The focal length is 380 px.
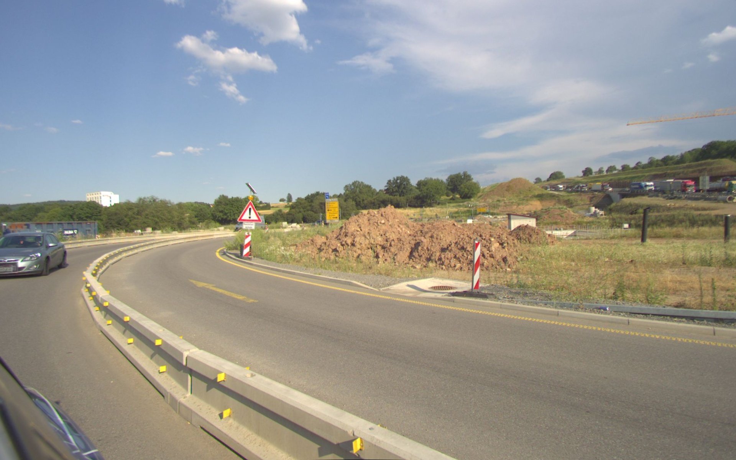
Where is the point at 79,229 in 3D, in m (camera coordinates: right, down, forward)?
(-25.31, 0.05, 34.22)

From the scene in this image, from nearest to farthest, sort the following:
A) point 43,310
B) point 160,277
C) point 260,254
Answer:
point 43,310
point 160,277
point 260,254

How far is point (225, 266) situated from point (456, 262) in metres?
9.68

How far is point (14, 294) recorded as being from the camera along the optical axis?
9408 mm

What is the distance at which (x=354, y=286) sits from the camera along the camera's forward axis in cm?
1006

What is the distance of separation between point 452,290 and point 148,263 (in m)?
14.9

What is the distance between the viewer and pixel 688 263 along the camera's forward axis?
47.1 ft

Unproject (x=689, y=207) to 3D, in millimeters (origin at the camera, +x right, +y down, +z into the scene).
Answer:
(65738, -4080, 76822)

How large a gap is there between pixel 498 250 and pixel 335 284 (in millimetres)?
8140

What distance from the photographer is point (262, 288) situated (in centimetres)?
1002

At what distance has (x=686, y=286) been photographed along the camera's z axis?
10034mm

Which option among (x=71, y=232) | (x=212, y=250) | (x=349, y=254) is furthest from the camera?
(x=71, y=232)

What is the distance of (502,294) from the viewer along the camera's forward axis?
8.22m

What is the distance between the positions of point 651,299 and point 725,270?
7386mm

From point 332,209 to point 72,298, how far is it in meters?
46.6

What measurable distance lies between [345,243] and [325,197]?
36.4m

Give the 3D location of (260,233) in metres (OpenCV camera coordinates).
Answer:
(-7.32, 0.35, 27.58)

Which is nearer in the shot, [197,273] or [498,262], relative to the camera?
[197,273]

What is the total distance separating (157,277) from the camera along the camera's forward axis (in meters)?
12.5

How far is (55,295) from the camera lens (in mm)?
9299

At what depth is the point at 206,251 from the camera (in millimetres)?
26718

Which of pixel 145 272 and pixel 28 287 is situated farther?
pixel 145 272

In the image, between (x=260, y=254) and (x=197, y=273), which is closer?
(x=197, y=273)
